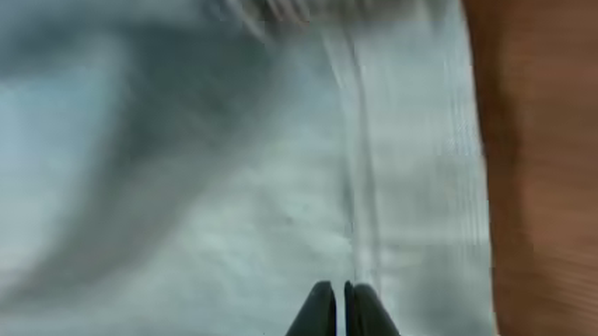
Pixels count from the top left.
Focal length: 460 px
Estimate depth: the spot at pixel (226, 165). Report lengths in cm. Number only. 15.8
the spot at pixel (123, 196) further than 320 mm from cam no
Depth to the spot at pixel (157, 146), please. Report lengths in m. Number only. 0.170
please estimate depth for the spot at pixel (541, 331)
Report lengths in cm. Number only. 12.0
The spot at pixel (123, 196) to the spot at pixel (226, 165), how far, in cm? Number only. 5.1
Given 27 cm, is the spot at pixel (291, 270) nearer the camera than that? yes
